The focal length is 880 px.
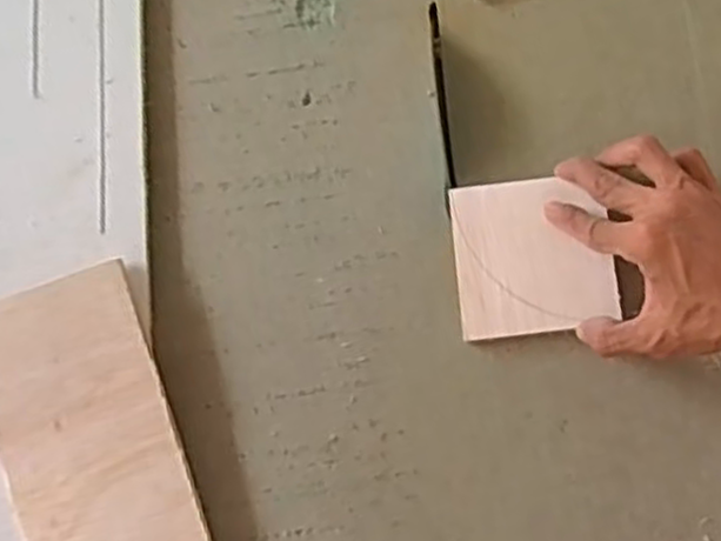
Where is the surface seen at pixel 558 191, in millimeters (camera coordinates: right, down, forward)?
(128, -52, 555)

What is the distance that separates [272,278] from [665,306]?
0.848ft

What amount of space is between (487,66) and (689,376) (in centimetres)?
24.9

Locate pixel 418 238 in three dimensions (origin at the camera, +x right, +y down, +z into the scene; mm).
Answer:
(40, -21, 580)

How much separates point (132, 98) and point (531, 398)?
33.7 cm

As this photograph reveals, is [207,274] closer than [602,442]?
No

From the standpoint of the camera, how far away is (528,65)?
1.932ft

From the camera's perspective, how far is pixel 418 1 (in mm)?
613

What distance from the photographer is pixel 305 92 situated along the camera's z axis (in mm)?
618

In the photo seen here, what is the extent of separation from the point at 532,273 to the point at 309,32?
0.762 ft

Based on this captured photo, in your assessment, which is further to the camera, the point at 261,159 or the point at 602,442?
the point at 261,159

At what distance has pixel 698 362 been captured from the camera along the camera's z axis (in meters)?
0.521

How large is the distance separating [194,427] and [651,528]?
0.952 ft

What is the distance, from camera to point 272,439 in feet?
1.891

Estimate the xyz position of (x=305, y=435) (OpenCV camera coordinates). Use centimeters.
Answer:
(-3.1, 10.4, 57.3)

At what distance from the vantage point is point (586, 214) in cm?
52.8

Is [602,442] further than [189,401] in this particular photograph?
No

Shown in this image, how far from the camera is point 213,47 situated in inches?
25.07

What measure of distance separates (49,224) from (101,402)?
12.6 cm

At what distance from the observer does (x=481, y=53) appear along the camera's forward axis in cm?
59.7

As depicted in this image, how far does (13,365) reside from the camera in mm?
595
